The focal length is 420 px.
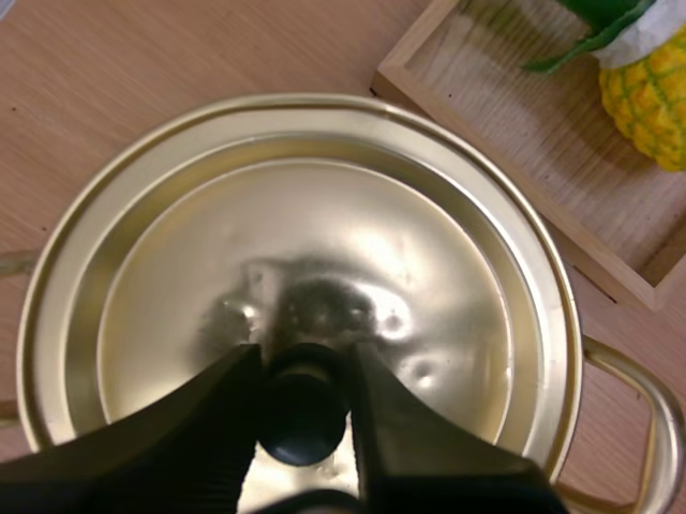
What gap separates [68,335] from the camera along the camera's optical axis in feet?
0.40

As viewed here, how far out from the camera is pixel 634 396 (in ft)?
0.69

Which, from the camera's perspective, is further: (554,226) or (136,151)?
(554,226)

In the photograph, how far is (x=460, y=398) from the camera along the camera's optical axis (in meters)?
0.13

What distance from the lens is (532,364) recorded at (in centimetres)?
13.0

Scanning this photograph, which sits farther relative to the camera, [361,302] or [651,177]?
[651,177]

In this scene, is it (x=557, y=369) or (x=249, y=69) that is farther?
(x=249, y=69)

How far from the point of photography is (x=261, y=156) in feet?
0.41

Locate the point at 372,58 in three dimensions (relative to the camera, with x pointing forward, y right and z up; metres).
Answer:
(0.194, 0.010, 0.092)

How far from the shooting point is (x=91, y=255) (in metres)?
0.12

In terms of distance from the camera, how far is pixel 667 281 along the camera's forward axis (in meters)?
0.18

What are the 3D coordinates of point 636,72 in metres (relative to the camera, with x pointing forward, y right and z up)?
(0.151, 0.105, 0.068)

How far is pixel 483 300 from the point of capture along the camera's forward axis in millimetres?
131

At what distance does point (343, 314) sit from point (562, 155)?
13.4cm

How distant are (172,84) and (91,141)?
46 millimetres

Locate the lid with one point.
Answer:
[321,245]

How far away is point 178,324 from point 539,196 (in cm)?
15.0

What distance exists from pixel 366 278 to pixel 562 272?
2.32 inches
